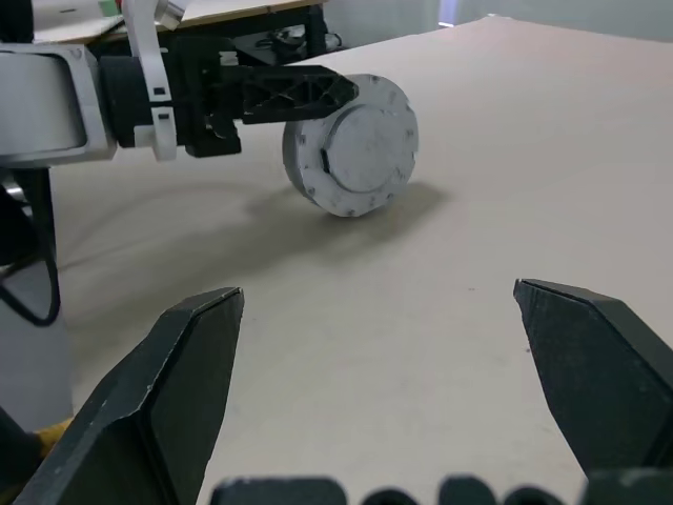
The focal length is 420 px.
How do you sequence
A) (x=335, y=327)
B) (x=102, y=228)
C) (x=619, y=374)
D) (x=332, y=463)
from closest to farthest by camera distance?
(x=619, y=374), (x=332, y=463), (x=335, y=327), (x=102, y=228)

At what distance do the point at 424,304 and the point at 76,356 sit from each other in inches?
7.36

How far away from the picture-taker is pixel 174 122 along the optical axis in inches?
8.38

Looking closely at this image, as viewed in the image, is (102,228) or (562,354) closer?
(562,354)

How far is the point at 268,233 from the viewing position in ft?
0.895

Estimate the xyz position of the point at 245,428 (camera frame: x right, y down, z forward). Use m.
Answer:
(-0.036, 0.074, 0.170)

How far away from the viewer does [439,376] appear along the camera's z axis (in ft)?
0.598

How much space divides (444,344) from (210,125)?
16.6 centimetres

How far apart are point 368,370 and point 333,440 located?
36mm

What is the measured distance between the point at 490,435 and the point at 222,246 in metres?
0.189

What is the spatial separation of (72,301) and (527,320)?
255 millimetres

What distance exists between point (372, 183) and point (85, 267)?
200 millimetres

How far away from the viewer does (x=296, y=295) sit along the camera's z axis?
228mm

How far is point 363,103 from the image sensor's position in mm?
253

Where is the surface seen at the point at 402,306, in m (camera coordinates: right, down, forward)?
(0.037, 0.029, 0.216)

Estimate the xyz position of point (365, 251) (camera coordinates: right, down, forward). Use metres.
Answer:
(0.021, 0.000, 0.249)

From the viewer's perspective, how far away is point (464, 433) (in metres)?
0.161

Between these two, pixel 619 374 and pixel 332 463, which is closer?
pixel 619 374

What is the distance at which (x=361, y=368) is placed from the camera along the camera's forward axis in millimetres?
188

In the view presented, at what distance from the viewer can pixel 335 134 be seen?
24.8 cm

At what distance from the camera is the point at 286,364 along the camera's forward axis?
0.193 metres

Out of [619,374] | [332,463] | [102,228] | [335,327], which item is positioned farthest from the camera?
[102,228]

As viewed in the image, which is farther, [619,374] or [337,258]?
[337,258]
